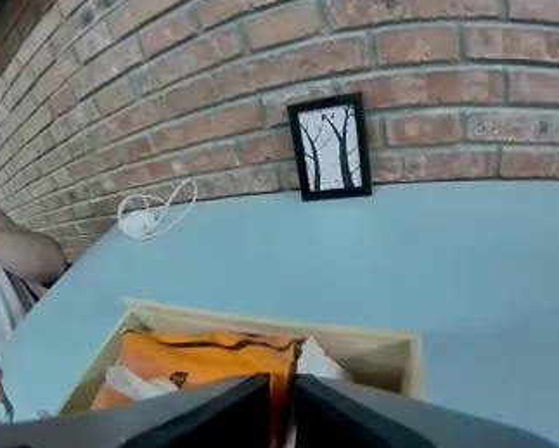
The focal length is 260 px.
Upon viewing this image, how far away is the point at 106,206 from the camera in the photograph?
674mm

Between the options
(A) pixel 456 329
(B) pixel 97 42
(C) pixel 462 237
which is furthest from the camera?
(B) pixel 97 42

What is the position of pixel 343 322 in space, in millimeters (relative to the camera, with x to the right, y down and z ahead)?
(60, 91, 228)

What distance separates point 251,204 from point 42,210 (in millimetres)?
929

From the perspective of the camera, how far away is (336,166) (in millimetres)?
398

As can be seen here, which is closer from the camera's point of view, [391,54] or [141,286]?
[391,54]

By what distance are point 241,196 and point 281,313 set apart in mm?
317

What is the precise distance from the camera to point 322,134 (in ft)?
1.263

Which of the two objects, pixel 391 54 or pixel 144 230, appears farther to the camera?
pixel 144 230

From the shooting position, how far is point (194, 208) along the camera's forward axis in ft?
1.765

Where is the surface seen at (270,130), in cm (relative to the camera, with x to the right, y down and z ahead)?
(-1.4, -15.6, 43.0)

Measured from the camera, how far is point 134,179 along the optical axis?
0.581 m

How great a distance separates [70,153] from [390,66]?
763mm

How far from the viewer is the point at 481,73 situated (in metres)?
0.285

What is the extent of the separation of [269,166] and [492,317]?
1.297 feet

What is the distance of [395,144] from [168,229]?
429 mm

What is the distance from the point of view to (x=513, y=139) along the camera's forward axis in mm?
312

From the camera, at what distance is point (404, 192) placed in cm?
38.7

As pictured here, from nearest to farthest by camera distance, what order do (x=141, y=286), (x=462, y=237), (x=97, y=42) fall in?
(x=462, y=237) → (x=141, y=286) → (x=97, y=42)

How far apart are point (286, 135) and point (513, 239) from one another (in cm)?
35.7

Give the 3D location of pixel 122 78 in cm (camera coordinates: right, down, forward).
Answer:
(-30.4, -28.9, 44.2)

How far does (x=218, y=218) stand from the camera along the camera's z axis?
467 mm

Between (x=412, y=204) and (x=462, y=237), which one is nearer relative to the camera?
(x=462, y=237)
